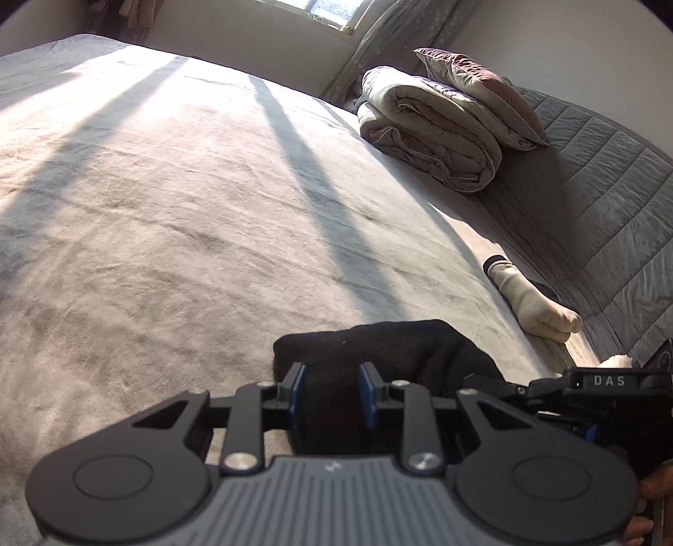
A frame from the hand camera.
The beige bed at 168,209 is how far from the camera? 25.8cm.
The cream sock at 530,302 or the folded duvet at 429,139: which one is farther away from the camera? The folded duvet.
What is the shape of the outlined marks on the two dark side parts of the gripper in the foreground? Oval, nearly circular
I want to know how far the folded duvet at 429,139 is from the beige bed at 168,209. 91.7cm.
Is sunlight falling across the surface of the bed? Yes, bright sunlight and long shadows fall across the bed.
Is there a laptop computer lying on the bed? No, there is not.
